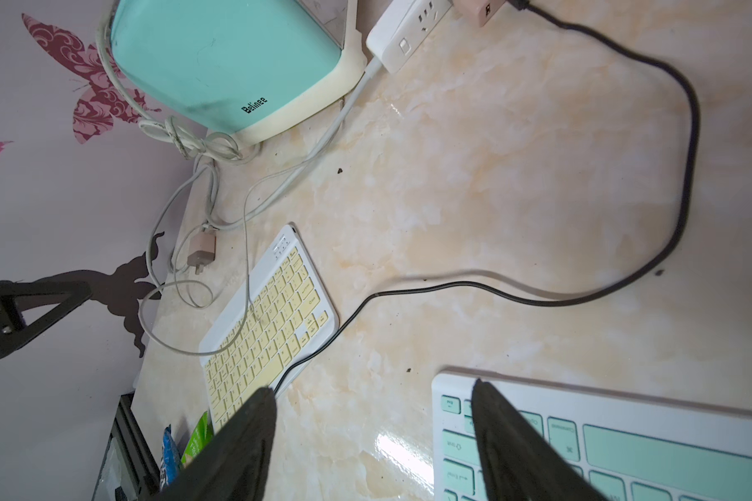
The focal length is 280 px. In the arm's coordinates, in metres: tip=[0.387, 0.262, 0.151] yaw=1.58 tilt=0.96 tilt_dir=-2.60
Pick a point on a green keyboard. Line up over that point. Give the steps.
Green keyboard: at (675, 457)
Going straight down, the gripper lands at: (485, 372)
Gap right in the picture ≈ 0.088 m
Gap up in the picture ≈ -0.032 m
Picture right, in the arm's axes = (cos(yaw), sin(yaw)) = (cos(1.58), sin(1.58)) = (-0.009, 1.000)
Picture up, in the arm's axes = (-sin(yaw), cos(yaw)) = (-1.000, -0.009)
Move = gap right · picture right + gap up · picture up = 0.088 · (-0.009, 1.000) + (-0.032) · (-1.000, -0.009) = (0.031, 0.088) m
Target = tip + move = (0.387, 0.262) + (0.031, 0.088) = (0.418, 0.350) m
Distance to move = √(0.031² + 0.088²) = 0.093 m
Lined up already (within 0.02 m)? 0.093 ≥ 0.02, so no
